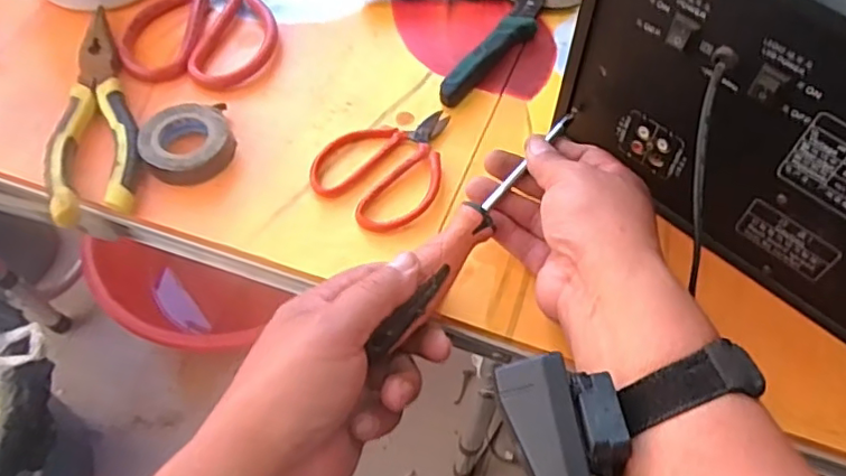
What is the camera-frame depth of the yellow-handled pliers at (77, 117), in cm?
44.1
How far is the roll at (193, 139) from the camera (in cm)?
43.3
